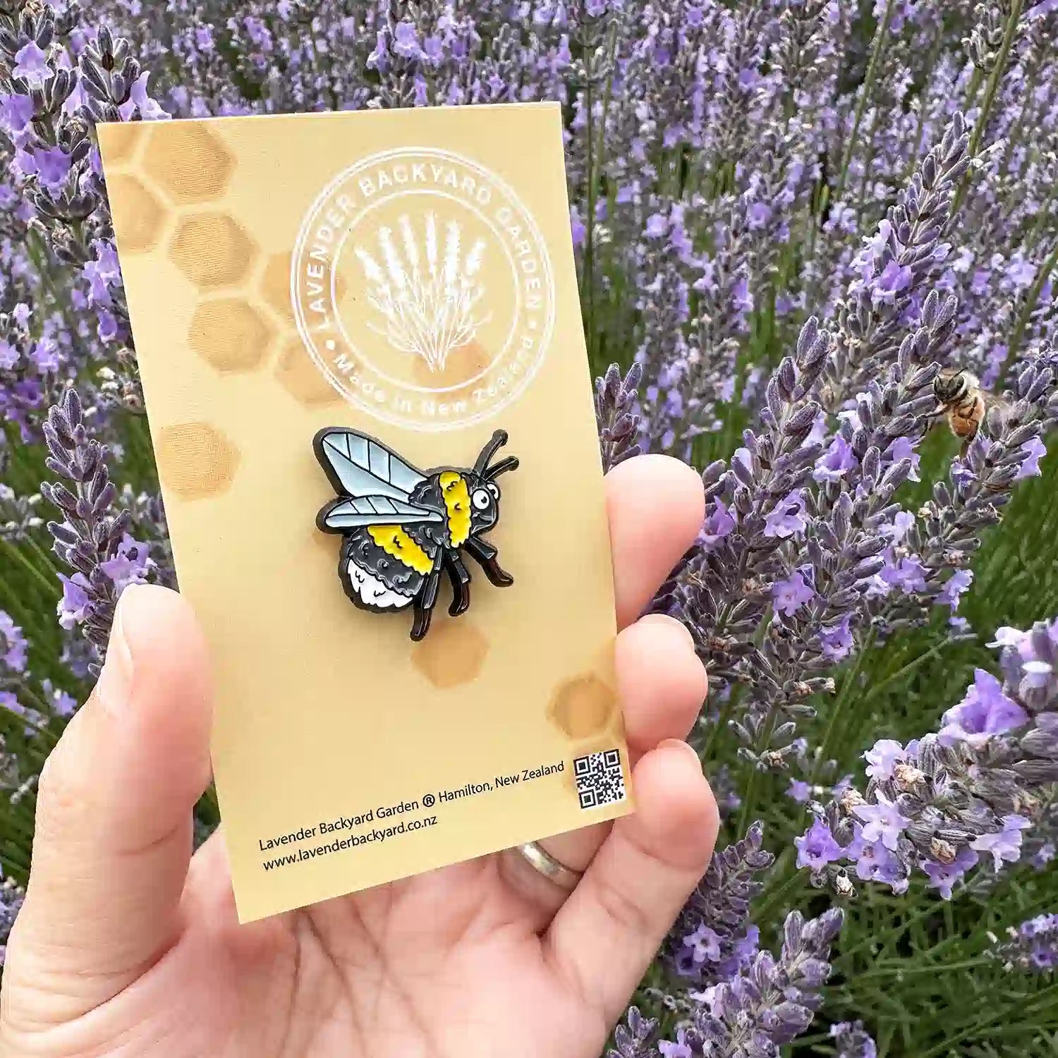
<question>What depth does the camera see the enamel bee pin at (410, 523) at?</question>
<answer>0.172 meters</answer>
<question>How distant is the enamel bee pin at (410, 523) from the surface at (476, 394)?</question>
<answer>0.018 meters</answer>
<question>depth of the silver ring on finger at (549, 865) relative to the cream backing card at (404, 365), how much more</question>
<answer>0.028 meters</answer>
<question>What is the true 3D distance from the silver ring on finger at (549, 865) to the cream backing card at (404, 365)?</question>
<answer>0.072 meters</answer>
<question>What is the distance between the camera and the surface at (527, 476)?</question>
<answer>0.182 meters</answer>
